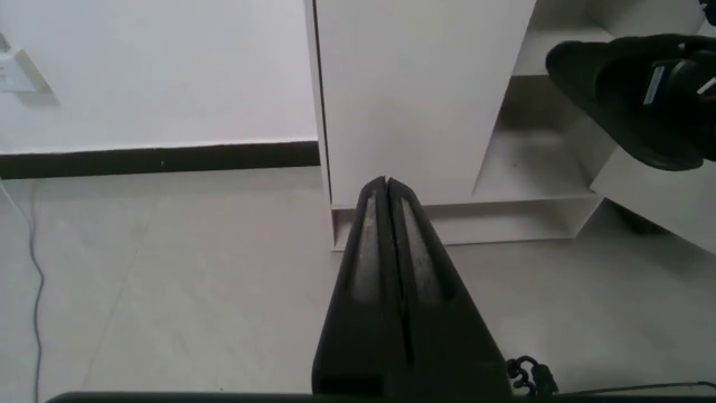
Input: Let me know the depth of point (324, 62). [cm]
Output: approx. 46.2 cm
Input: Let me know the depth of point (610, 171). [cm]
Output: approx. 66.2 cm
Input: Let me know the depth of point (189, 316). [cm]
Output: approx. 69.6 cm
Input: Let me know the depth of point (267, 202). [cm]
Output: approx. 86.1 cm
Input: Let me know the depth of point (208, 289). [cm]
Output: approx. 73.0 cm
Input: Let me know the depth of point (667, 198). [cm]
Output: approx. 61.4 cm
